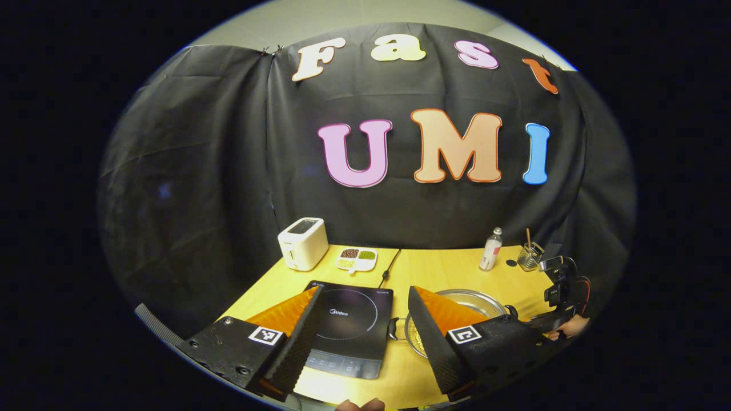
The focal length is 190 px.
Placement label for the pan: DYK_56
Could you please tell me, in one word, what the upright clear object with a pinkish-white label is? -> Bottle
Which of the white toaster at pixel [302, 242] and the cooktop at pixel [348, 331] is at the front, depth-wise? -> the cooktop
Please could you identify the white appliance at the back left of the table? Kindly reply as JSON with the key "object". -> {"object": "toaster"}
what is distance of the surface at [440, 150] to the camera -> 58.0cm
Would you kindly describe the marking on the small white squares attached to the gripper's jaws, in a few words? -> Black square marker pattern
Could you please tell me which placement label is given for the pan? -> The placement label given for the pan is DYK_56.
